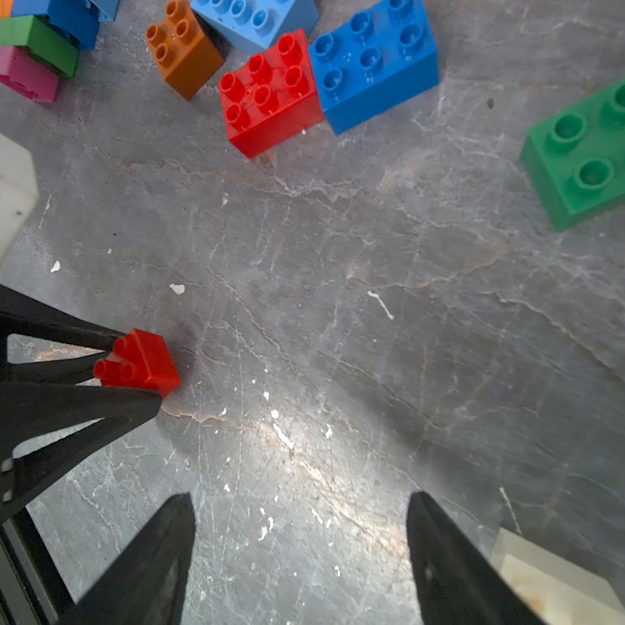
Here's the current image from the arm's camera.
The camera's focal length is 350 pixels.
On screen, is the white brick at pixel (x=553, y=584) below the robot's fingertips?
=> yes
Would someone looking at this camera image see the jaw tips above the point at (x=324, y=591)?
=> yes
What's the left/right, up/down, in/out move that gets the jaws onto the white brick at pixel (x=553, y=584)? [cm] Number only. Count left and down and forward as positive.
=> -8, +3, +0
